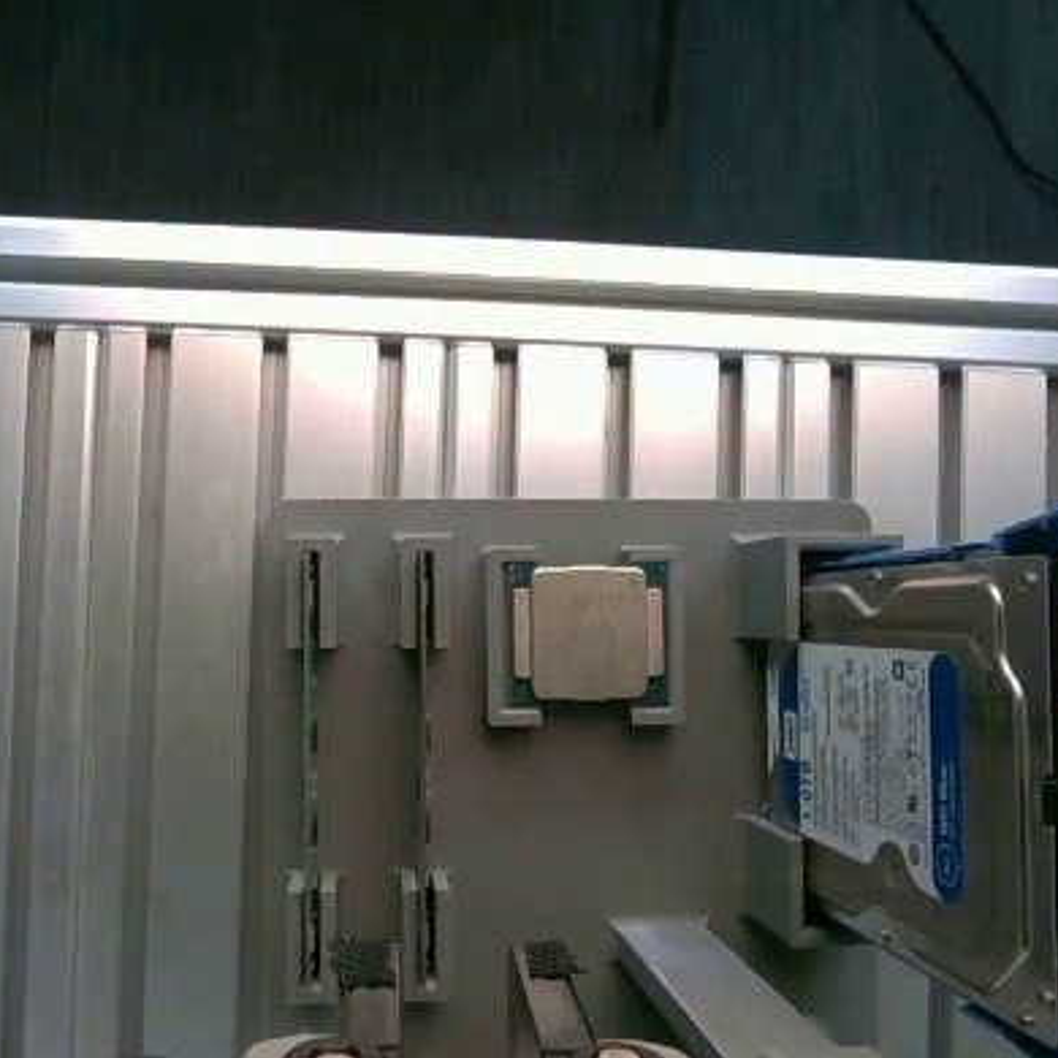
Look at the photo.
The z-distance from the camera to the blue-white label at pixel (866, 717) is 29 centimeters.
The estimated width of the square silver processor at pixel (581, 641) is 4 centimeters.
